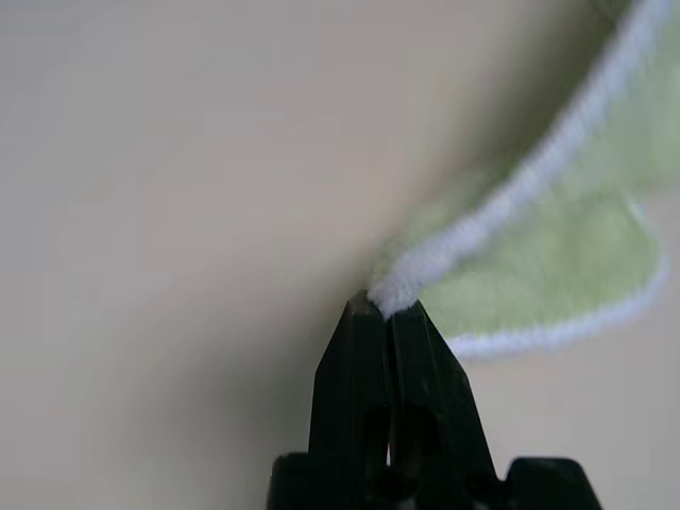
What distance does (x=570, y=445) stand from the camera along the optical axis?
0.653 feet

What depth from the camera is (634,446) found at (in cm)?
20.2

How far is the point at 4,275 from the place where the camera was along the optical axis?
0.172 meters

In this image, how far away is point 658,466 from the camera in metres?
0.202
